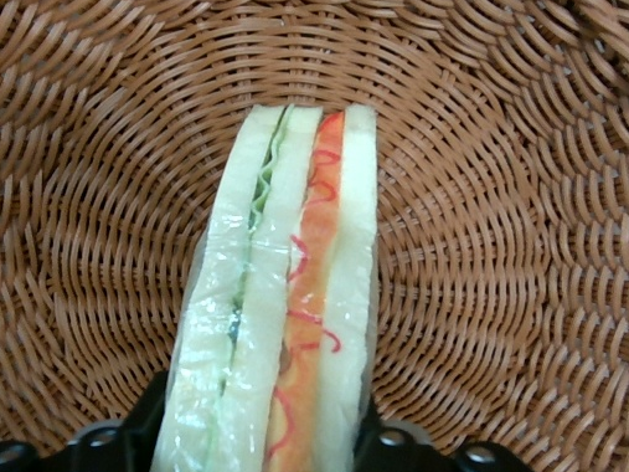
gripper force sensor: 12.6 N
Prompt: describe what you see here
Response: A plastic-wrapped sandwich with green and orange-red fillings sits between black gripper parts, with brown woven wicker behind it.

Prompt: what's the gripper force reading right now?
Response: 12.6 N

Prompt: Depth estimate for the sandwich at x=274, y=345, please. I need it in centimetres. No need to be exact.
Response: 12 cm

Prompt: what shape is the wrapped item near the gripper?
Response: A long wedge

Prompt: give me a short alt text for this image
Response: A wrapped sandwich at a robot gripper, seen against a woven wicker basket.

